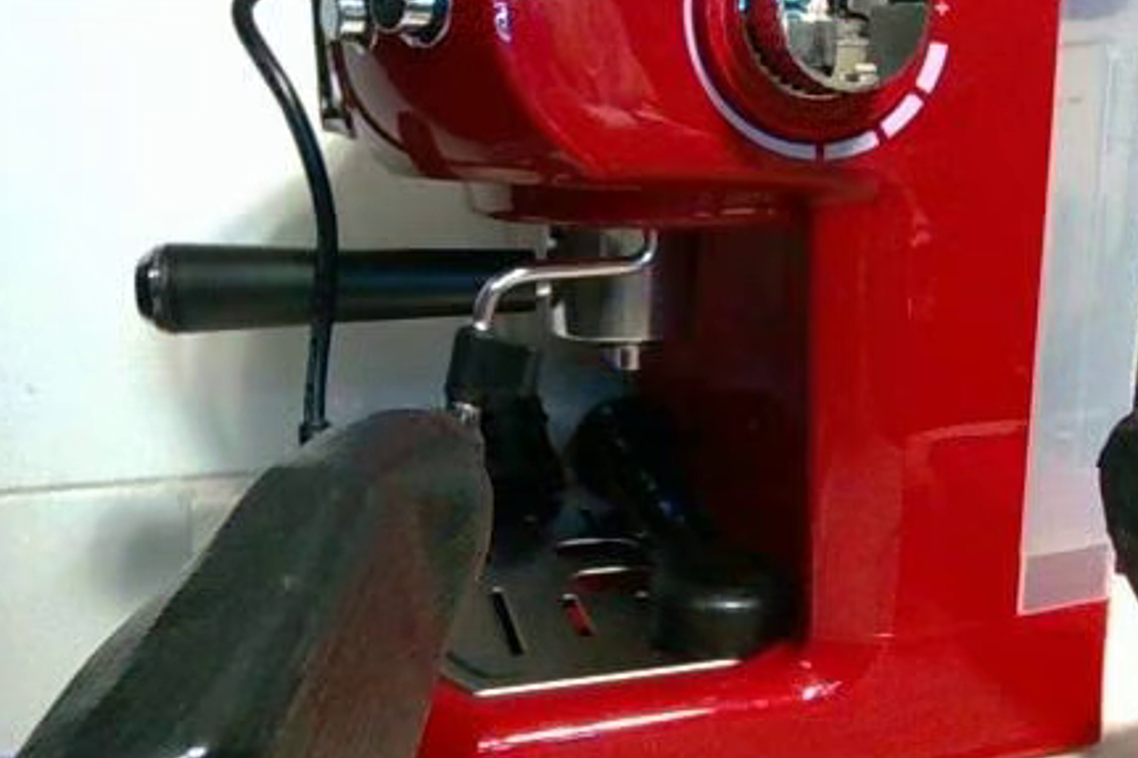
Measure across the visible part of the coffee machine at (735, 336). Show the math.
True size ≈ 26.5 cm
Edge pixels: (278, 280), (1132, 386)
Size in pixels = sqrt((1132 - 278)^2 + (386 - 280)^2) = 861 px
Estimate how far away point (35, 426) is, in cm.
43.3
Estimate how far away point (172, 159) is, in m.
0.43
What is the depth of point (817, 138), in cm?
27.3
